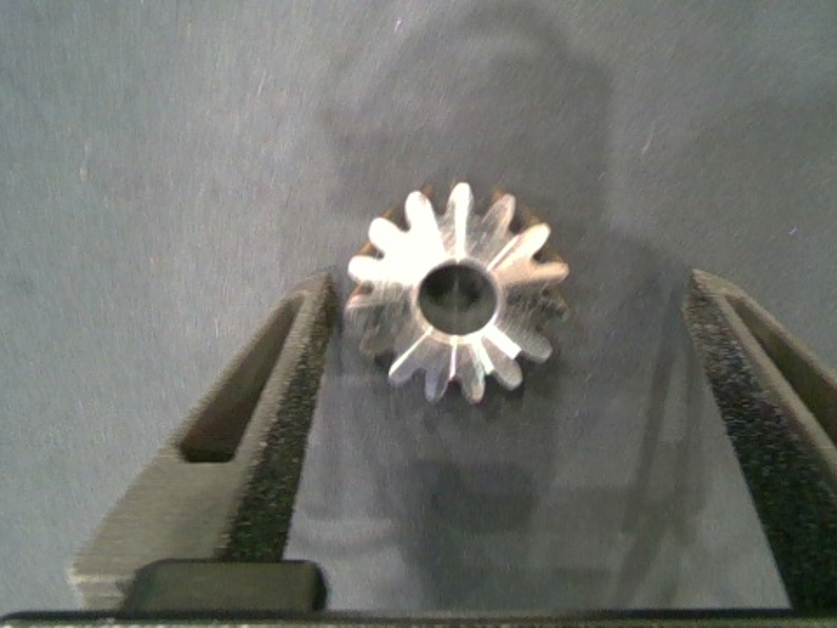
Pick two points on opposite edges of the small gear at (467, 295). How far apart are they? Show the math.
Real size ≈ 4.4 cm
Opposite edges: (349, 270), (555, 315)
Size in the image = √((555 − 349)² + (315 − 270)²) = 211 px
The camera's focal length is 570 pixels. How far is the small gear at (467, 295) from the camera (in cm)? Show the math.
Distance from the camera = focal length × real size ÷ size in the image = 570 × 4.4 ÷ 211 = 11.9 cm
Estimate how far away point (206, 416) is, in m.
0.084
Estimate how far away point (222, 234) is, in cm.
12.7
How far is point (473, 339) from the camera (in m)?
0.116
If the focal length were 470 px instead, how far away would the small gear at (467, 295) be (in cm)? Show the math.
Distance from the camera = focal length × real size ÷ size in the image = 470 × 4.4 ÷ 211 = 9.8 cm
